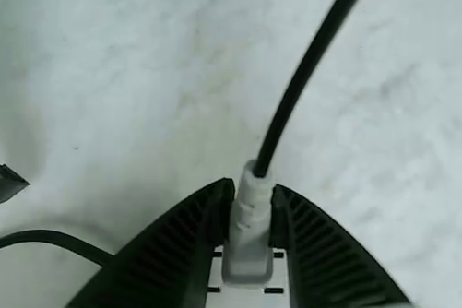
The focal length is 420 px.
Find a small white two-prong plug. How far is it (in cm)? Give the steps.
Position in the image: (248, 238)
Opposite edges: (230, 221), (270, 224)
Apparent size = sqrt((270 - 230)^2 + (224 - 221)^2) = 40 px
Physical size ≈ 1.2 cm
Depth = focal length * physical size / apparent size = 420 * 1.2 / 40 = 12.6 cm
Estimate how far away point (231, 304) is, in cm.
17.0
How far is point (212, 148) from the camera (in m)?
0.198
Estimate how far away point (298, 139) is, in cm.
20.0
